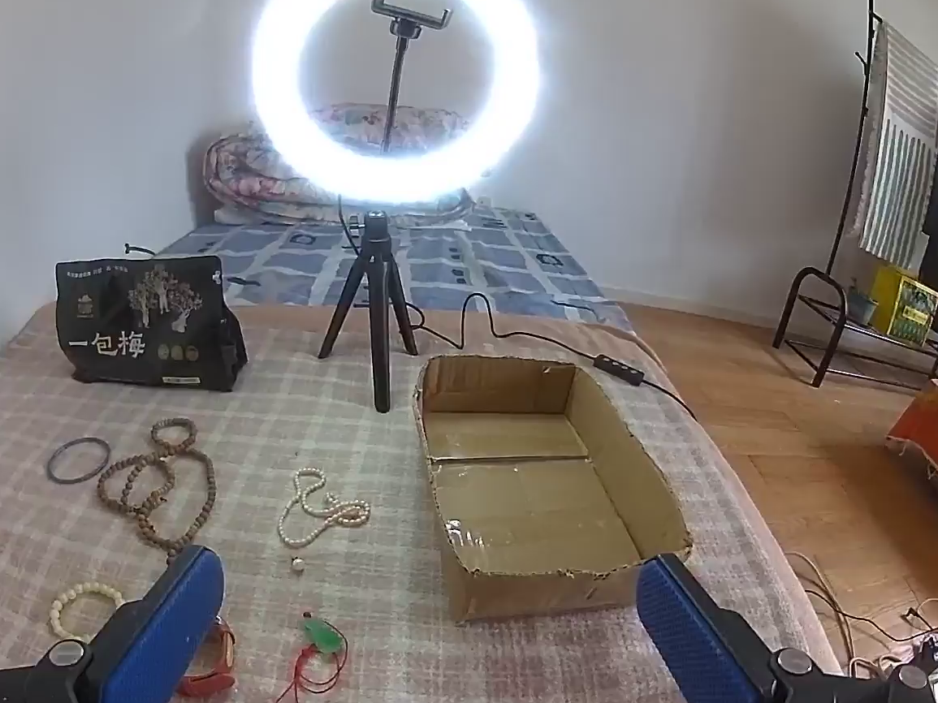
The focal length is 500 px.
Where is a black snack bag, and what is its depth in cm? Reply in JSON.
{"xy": [153, 321], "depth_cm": 48.9}
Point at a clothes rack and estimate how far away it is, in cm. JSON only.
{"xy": [843, 314], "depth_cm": 128.4}
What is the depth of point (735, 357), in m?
1.545
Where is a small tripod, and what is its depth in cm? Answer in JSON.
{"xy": [373, 259], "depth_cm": 50.0}
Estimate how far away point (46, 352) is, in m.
0.553
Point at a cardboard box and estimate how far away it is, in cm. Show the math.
Pixel: (554, 505)
Endpoints: (434, 499), (653, 460)
Apparent span = √((653 - 434)² + (499 - 460)²) = 222 px
Actual span ≈ 18.2 cm
Depth = focal length · actual span / apparent span = 500 · 18.2 / 222 = 41.0 cm
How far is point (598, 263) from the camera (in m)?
1.800
